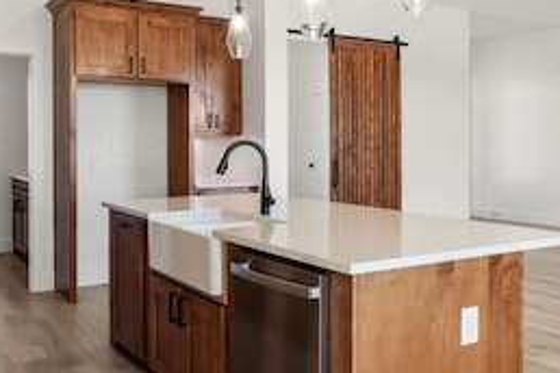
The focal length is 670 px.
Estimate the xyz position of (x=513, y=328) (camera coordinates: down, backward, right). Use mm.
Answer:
(517, -2464, 858)

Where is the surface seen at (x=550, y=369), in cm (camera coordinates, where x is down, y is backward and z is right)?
(100, -369, 148)

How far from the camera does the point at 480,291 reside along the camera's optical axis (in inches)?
93.0

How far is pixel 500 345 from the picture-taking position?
2.43 m

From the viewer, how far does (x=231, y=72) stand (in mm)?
6028

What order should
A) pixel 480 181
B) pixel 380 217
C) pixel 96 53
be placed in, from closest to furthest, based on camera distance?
pixel 380 217 < pixel 96 53 < pixel 480 181

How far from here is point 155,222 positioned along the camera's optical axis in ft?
11.0

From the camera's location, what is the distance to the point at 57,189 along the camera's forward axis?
18.5 feet

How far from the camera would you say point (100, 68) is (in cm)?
532

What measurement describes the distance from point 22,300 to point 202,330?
300 centimetres

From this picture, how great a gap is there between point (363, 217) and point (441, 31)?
232 inches

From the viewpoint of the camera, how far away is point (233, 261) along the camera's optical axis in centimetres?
272

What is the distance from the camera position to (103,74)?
5340mm

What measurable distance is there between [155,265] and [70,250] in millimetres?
2249

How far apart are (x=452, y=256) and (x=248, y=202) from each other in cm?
196

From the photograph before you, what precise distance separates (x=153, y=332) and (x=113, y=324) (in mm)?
692

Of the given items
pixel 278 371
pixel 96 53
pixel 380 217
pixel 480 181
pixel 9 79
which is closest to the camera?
pixel 278 371

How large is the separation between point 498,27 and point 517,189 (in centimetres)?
248

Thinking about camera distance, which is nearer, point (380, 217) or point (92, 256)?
point (380, 217)

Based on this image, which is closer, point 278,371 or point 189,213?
point 278,371

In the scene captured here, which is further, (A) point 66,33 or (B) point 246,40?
(A) point 66,33

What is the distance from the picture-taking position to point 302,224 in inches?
113

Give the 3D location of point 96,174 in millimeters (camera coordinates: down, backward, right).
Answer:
(-119, -6124, -1650)
